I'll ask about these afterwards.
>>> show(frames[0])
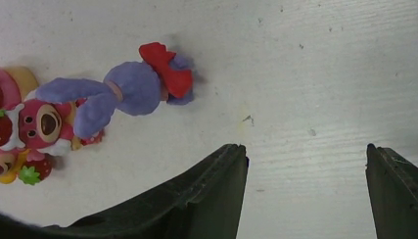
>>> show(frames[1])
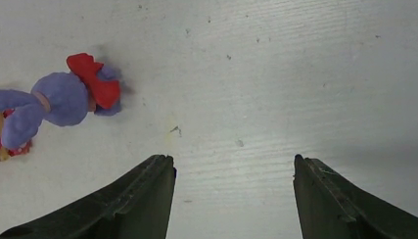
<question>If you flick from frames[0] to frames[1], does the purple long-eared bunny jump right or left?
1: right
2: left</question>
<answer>2: left</answer>
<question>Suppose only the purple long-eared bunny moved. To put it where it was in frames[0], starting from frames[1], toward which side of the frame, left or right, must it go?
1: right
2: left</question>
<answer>1: right</answer>
